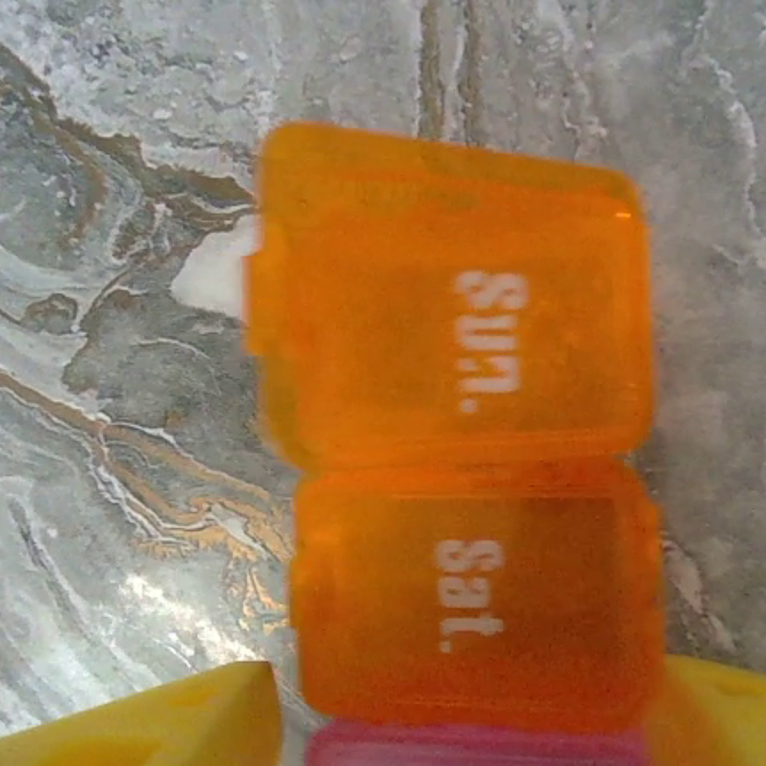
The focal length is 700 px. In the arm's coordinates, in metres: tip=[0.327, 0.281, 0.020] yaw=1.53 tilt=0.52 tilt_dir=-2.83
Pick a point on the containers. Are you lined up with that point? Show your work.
Containers: at (462, 516)
Spot straight below the gripper: (463, 690)
Error right in the image ≈ 0.005 m
Error up in the image ≈ 0.025 m
Image right, in the arm's axes = (cos(yaw), sin(yaw)) = (cos(1.53), sin(1.53)) = (0.041, 0.999)
Image up, in the arm's axes = (-sin(yaw), cos(yaw)) = (-0.999, 0.041)
Move = error right × image right + error up × image up = 0.005 × (0.041, 0.999) + 0.025 × (-0.999, 0.041) = (-0.025, 0.006) m
Target = tip + move = (0.327, 0.281) + (-0.025, 0.006) = (0.302, 0.287) m
Length of the move = √((-0.025)² + 0.006²) = 0.026 m
Lined up (within 0.02 m)? 0.026 ≥ 0.02, so no
